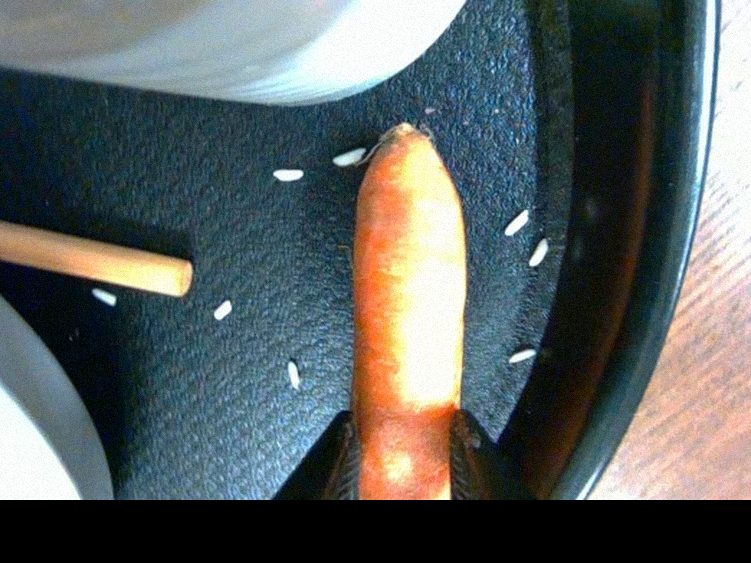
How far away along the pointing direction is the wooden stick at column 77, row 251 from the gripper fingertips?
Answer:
2.0 centimetres
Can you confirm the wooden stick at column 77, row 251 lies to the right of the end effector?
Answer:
no
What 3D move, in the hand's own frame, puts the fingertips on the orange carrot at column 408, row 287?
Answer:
right: 0.1 centimetres, up: 3.0 centimetres, forward: 0.3 centimetres
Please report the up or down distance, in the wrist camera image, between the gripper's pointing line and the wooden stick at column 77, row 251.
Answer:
up: 2.9 centimetres
